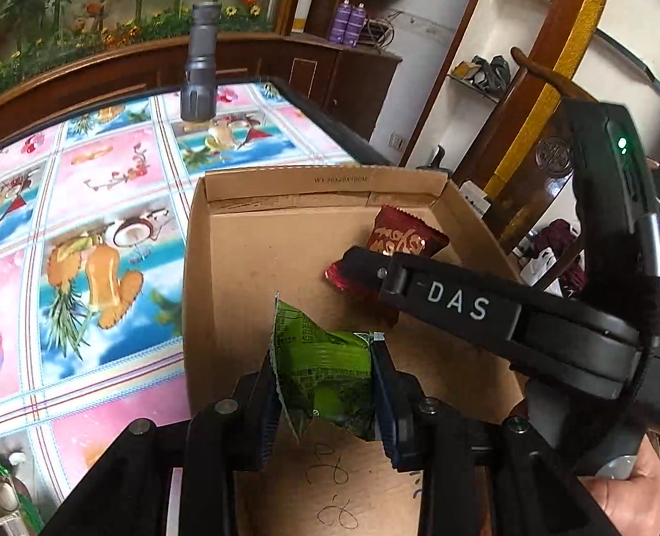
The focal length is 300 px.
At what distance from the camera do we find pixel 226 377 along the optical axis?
0.143m

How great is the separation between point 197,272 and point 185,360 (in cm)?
5.7

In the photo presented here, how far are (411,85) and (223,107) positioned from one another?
1278 mm

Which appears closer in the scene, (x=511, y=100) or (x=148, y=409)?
(x=148, y=409)

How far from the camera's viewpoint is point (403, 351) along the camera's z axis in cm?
17.1

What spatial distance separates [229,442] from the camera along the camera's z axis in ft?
0.214

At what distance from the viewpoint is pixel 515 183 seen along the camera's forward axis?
62.1 centimetres

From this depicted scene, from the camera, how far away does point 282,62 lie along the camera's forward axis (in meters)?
1.035

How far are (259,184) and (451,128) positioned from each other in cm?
125.6

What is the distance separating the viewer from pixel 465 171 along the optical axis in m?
0.707

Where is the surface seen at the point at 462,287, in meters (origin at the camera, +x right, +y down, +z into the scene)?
(0.036, 0.005, 0.076)

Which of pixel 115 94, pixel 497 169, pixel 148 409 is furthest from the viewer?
pixel 497 169

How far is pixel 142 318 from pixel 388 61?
152.1 cm

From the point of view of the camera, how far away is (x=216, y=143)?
283 millimetres

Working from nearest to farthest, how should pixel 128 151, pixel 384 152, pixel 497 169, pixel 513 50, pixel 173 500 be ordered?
pixel 173 500
pixel 128 151
pixel 513 50
pixel 497 169
pixel 384 152

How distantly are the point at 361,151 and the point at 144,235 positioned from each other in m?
0.255

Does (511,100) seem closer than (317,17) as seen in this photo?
Yes

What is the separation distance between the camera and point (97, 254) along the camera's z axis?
0.168 metres

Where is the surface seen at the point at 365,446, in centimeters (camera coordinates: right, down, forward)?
(1.8, 9.2, 13.2)

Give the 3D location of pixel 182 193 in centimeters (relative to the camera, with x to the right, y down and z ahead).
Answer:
(-12.5, -6.3, 22.4)

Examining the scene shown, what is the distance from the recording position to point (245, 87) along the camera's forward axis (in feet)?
1.266

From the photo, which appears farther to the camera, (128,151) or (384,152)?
(384,152)

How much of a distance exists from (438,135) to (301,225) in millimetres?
1207
